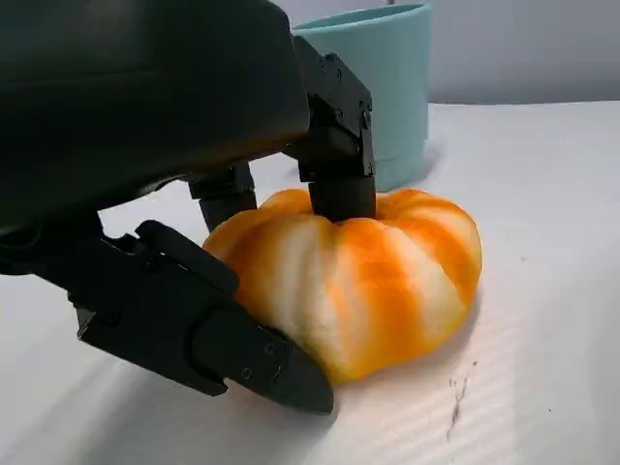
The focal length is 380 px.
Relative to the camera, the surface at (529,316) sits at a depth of 5.4 inches.
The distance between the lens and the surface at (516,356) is 4.9 inches.
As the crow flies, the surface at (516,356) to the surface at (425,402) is 1.4 inches.
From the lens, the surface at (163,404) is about 5.4 inches away.
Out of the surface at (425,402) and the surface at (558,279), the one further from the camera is the surface at (558,279).
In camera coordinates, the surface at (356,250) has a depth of 4.5 inches.
